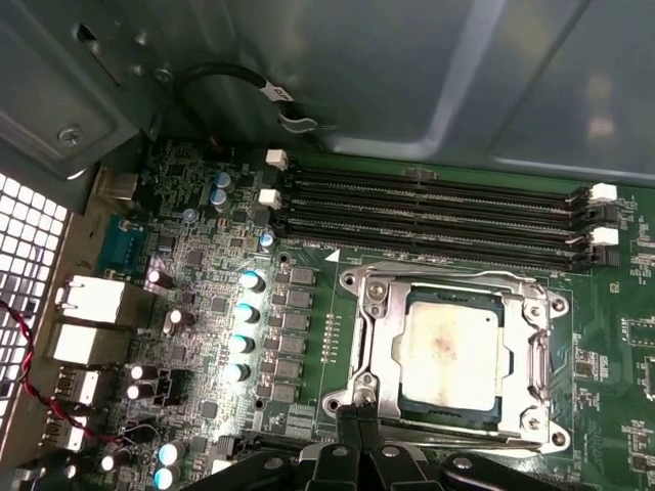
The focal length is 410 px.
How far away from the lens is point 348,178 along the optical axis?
7.79 inches

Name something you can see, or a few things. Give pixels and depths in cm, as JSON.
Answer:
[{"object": "cpu", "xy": [450, 347], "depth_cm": 17.1}, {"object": "cover", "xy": [536, 353], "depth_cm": 17.1}]

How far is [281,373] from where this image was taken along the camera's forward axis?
6.84 inches

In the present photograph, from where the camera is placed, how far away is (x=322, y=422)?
0.571ft

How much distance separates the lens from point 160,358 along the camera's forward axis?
184 mm

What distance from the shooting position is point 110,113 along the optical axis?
5.67 inches

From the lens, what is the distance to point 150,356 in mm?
185

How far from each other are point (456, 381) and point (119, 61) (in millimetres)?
177

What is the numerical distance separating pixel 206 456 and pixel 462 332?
122 millimetres

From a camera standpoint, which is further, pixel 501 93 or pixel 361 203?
pixel 361 203

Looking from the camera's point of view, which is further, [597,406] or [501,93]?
[597,406]

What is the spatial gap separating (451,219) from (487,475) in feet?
0.399

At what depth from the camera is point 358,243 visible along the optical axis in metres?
0.192

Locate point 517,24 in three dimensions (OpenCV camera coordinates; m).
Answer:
(0.057, -0.067, 0.118)

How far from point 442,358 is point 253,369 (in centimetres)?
8.3

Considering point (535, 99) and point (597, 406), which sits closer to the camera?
point (535, 99)

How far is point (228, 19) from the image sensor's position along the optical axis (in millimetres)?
136

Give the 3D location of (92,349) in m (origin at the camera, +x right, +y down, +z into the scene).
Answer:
(-0.093, 0.039, 0.160)
